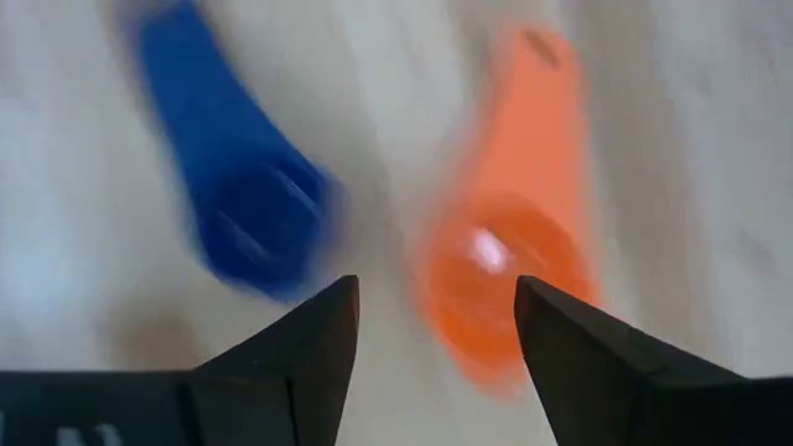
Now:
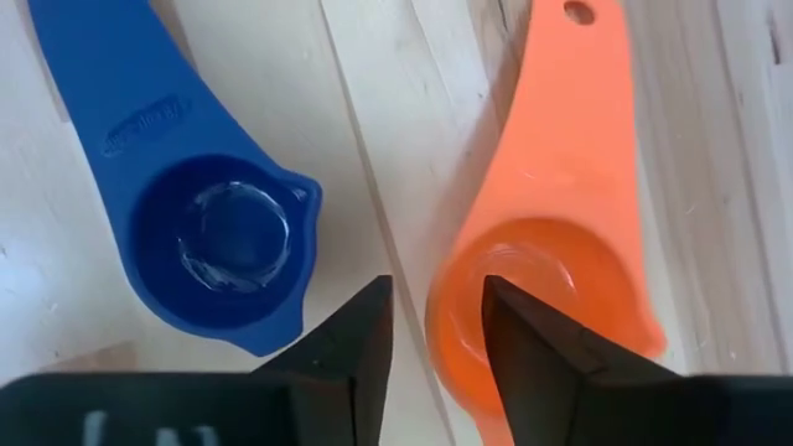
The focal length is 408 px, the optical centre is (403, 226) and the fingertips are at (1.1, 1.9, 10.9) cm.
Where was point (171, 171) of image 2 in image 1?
[229, 165]
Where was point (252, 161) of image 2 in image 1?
[289, 159]
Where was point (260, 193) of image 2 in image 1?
[292, 185]
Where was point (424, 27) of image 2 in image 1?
[425, 58]
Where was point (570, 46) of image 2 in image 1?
[542, 84]
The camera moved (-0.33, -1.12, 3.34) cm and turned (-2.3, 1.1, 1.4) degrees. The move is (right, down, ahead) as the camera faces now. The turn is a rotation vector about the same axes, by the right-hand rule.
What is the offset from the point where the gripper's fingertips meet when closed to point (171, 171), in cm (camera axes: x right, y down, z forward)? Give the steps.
Same point in image 1: (229, 165)
Lens distortion: small
Corrected for the turn = (229, 165) rotated by (2.3, -1.1, -1.4) degrees = (217, 152)
Shift in x = 217 - 171 = 46 px
Pixels from centre = 217 - 403 = -186 px
Depth = (focal length × move right - pixels from centre × move ahead) / shift = (408 × (-0.33) - (-186) × 3.34) / 46 = (-134.64 - (-621.24)) / 46 = 486.6 / 46 = 10.6 cm
Right of the camera = (x - centre x) × depth / focal length = (171 - 403) × 10.6 / 408 = -6.0 cm
Down from the camera = (y - centre y) × depth / focal length = (171 - 226) × 10.6 / 408 = -1.4 cm
From the fingertips = (right, down, depth) - fingertips = (-6.0, -1.4, 10.6) - (1.1, 1.9, 10.9) = (-7.1, -3.3, -0.3) cm
Between the fingers? no
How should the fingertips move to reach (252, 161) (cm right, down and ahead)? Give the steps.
Same point in image 1: (289, 159)
Lens distortion: small
Corrected for the turn = (289, 159) rotated by (2.3, -1.1, -1.4) degrees = (278, 145)
Shift in x = 278 - 252 = 26 px
Pixels from centre = 278 - 403 = -125 px
Depth = (focal length × move right - pixels from centre × move ahead) / shift = (408 × (-0.33) - (-125) × 3.34) / 26 = (-134.64 - (-417.5)) / 26 = 282.86 / 26 = 10.9 cm
Right of the camera = (x - centre x) × depth / focal length = (252 - 403) × 10.9 / 408 = -4.0 cm
Down from the camera = (y - centre y) × depth / focal length = (161 - 226) × 10.9 / 408 = -1.7 cm
From the fingertips = (right, down, depth) - fingertips = (-4.0, -1.7, 10.9) - (1.1, 1.9, 10.9) = (-5.1, -3.6, 0.0) cm
Between the fingers? no
